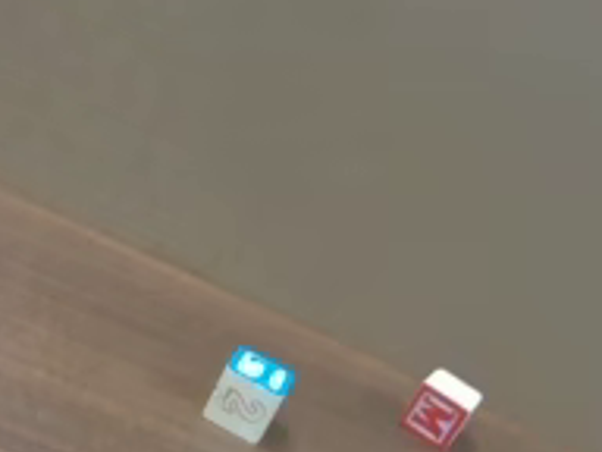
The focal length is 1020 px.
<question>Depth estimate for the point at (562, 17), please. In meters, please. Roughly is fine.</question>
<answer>0.57 m</answer>
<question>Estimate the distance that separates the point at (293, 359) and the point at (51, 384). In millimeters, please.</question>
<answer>175 mm</answer>
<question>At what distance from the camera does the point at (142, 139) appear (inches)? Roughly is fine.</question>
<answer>24 in</answer>
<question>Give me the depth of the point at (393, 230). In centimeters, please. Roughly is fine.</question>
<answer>62 cm</answer>
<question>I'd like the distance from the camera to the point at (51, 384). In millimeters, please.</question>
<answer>451 mm</answer>
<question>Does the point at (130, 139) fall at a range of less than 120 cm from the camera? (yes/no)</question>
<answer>yes</answer>
